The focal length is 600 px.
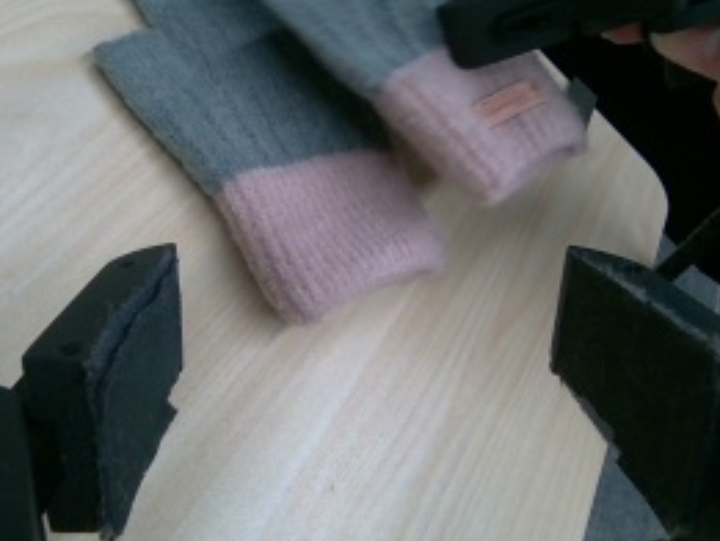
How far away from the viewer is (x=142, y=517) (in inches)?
5.92

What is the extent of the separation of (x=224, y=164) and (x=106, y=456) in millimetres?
131

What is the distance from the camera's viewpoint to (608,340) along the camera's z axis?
9.0cm

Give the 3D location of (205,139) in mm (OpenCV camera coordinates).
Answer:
(-50, -43, 190)

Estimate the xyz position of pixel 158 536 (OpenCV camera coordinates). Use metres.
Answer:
(-0.051, 0.068, 0.151)

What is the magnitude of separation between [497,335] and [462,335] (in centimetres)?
1.9

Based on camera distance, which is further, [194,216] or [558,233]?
[558,233]

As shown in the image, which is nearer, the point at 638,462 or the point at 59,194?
the point at 638,462

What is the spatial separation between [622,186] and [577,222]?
0.059 m

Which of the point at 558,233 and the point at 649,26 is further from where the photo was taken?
the point at 558,233

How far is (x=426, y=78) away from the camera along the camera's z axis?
0.664 ft

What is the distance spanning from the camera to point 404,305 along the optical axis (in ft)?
0.741

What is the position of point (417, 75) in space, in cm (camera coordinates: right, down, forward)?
(1.9, -6.6, 20.2)

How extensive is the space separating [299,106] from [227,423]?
116 mm

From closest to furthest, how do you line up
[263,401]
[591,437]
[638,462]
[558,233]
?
[638,462]
[263,401]
[591,437]
[558,233]

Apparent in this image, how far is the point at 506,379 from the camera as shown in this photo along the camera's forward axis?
0.783ft

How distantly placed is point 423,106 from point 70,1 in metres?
0.128

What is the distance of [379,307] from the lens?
219 mm

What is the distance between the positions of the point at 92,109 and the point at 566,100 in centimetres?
16.9

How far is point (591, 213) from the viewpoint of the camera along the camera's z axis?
1.051 ft

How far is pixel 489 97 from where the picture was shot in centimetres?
21.0

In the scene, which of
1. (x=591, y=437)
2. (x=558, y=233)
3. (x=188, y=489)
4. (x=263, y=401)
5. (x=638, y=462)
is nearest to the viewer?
(x=638, y=462)

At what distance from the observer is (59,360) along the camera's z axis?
0.066 m
